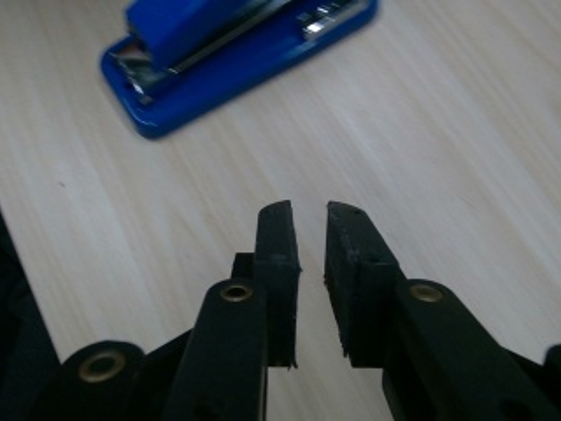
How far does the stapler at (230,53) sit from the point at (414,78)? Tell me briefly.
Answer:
Best guess: 8.7 centimetres.
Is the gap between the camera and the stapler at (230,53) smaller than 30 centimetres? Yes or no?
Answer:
Yes
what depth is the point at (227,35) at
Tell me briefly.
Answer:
16.9 centimetres or so.
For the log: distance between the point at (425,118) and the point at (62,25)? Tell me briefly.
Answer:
~18.3 centimetres
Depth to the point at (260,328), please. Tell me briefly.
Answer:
6.1 centimetres, roughly.
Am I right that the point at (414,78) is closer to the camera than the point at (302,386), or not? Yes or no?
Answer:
No
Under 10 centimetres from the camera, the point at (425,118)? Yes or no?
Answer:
No
